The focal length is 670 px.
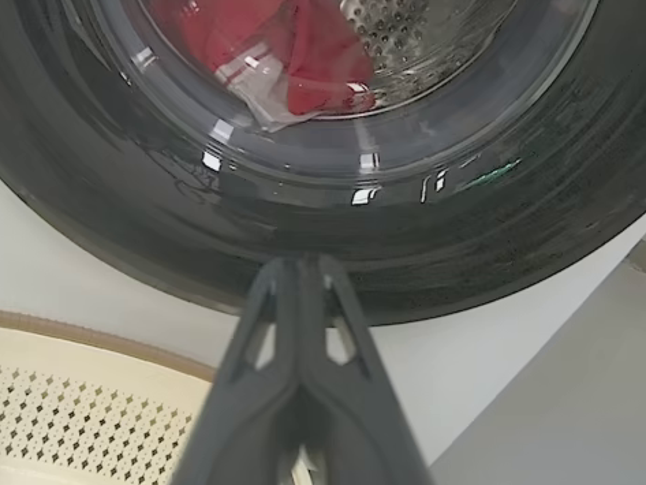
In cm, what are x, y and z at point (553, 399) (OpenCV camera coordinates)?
(30.7, 20.7, 91.5)

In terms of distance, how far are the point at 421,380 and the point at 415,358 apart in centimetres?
2.5

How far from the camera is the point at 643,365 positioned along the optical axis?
3.573 feet

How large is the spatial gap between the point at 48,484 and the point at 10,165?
0.904ft

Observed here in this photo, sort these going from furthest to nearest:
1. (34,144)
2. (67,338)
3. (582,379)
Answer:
(582,379)
(67,338)
(34,144)

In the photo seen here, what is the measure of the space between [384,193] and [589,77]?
142 millimetres

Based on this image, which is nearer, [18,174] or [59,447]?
[18,174]

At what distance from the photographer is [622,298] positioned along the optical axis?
123.6 cm

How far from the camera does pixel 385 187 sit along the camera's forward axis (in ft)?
1.43

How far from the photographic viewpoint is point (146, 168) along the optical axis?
394mm

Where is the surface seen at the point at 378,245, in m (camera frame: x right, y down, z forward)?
(0.036, 0.001, 0.426)

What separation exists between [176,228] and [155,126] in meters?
0.06

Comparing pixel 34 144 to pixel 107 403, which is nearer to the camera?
pixel 34 144

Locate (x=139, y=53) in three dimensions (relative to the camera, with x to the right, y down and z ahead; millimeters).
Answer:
(-113, -117, 402)

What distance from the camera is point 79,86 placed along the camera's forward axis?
1.210 feet

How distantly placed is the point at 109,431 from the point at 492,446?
0.46 metres

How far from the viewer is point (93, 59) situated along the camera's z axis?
372 mm

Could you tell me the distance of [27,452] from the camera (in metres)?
0.53

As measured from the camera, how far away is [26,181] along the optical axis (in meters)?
0.39

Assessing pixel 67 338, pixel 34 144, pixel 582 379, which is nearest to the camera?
pixel 34 144

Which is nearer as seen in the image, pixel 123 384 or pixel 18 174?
pixel 18 174

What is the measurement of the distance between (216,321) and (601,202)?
11.19 inches

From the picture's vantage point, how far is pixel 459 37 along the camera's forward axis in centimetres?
43.1
